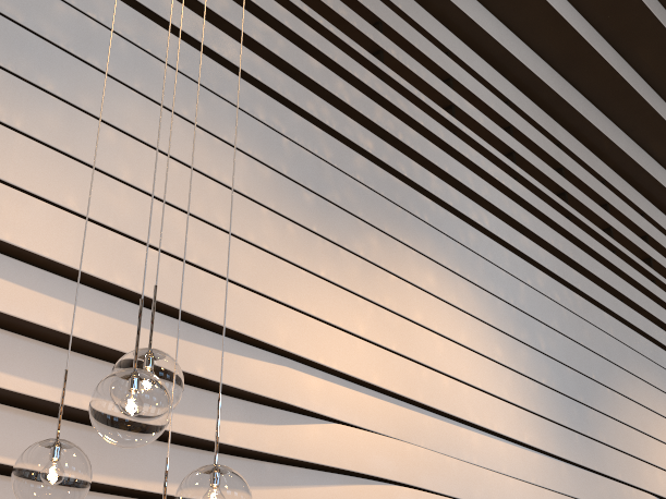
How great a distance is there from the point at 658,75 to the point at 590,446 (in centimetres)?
270

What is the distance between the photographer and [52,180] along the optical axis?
2.92 meters

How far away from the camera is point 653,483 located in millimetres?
5442

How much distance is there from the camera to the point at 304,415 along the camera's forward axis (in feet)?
11.5

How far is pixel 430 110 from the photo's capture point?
4.89 meters

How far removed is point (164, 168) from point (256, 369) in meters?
0.76

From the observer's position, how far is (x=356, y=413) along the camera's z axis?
12.1ft

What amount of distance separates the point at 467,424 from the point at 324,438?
96 cm

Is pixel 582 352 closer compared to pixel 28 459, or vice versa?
pixel 28 459

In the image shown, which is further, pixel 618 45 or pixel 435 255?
pixel 618 45

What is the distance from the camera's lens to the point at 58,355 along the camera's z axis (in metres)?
2.91

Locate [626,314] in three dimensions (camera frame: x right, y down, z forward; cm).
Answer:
(183, 41, 589)

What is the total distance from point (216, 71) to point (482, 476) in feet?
6.69

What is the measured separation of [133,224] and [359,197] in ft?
4.08

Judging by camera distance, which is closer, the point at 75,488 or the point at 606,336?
the point at 75,488

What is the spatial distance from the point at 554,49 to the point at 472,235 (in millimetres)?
1732

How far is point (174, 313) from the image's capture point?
317 centimetres

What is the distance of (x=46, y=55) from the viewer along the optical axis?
3.06m

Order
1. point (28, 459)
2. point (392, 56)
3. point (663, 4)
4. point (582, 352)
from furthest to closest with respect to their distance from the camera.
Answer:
point (663, 4)
point (582, 352)
point (392, 56)
point (28, 459)

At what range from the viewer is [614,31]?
594 cm

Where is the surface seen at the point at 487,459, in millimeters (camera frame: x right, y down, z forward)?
(695, 943, 4243)

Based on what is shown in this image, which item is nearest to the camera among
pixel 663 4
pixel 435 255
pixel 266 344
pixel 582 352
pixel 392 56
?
pixel 266 344

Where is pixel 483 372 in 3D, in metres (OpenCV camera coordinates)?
(0.70, 0.57, 4.40)
